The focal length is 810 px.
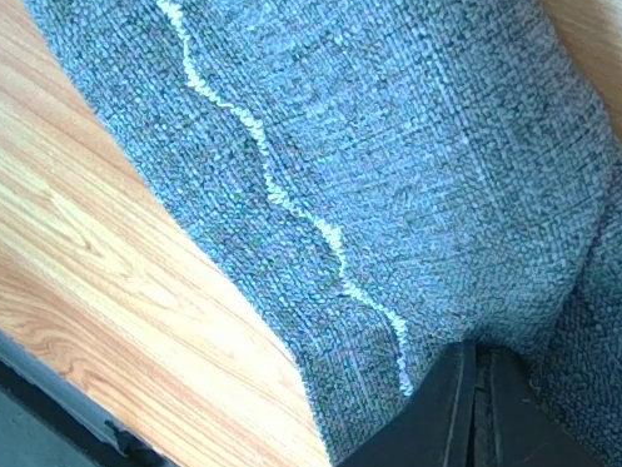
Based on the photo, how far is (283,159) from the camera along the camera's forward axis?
147 millimetres

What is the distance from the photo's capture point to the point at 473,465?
90mm

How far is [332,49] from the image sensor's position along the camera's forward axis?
12.9 cm

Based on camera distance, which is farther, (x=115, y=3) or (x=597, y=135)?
(x=115, y=3)

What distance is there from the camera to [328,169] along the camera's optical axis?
14.2 cm

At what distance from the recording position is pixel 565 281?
12.0cm

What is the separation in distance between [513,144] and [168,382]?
0.171 m

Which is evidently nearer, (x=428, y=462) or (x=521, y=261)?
(x=428, y=462)

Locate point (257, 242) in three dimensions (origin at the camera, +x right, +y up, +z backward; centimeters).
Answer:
(-0.9, -0.2, -16.0)

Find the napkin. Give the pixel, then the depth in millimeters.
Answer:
(304, 68), 134 millimeters

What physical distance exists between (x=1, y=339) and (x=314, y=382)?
0.222 metres

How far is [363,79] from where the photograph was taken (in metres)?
0.127

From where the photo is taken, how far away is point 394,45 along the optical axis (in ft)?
0.397

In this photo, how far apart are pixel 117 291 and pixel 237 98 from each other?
120mm

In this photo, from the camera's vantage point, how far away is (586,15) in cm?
11.3

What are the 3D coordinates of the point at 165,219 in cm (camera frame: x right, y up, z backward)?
(-3.5, 0.3, -21.4)

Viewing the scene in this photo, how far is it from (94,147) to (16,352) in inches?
6.14
